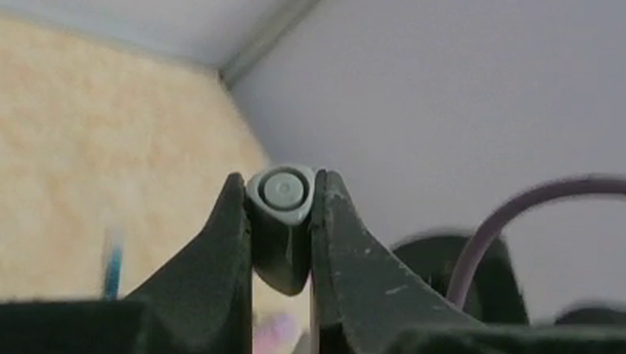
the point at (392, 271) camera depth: 94 millimeters
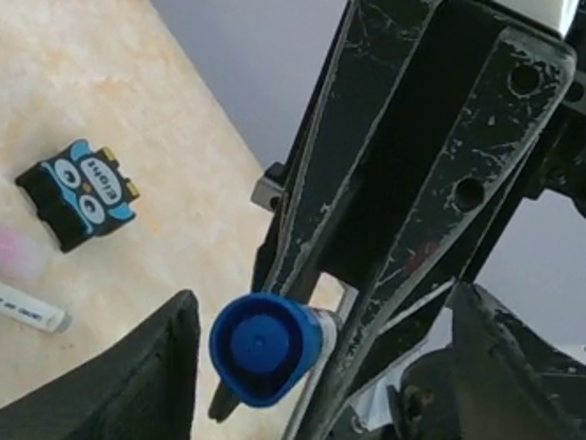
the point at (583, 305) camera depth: 730 millimeters
